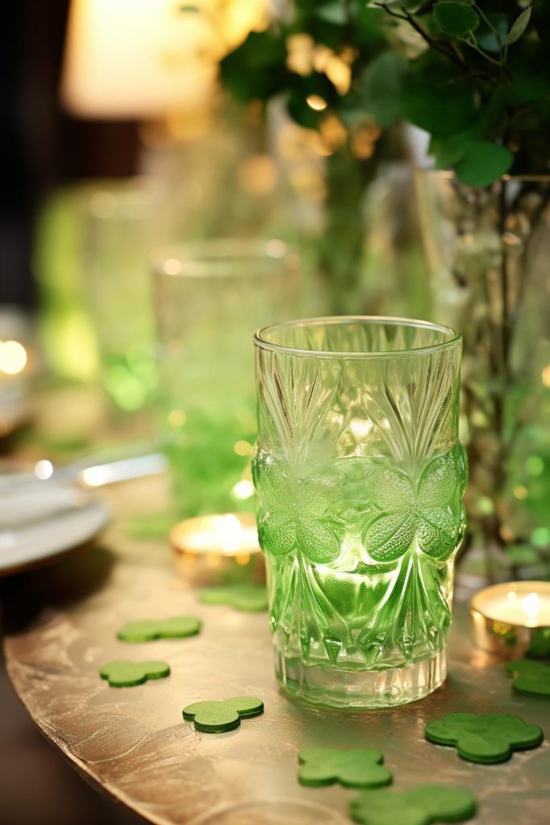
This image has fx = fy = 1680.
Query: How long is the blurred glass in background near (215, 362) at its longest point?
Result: 131 mm, roughly.
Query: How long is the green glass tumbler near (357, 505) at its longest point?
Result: 133 mm, roughly.
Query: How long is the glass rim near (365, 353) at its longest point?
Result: 72 mm, roughly.
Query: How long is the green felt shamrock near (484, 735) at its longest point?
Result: 38 mm, roughly.
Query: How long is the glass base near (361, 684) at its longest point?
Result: 56 mm, roughly.
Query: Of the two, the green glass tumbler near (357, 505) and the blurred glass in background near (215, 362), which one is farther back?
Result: It would be the blurred glass in background.
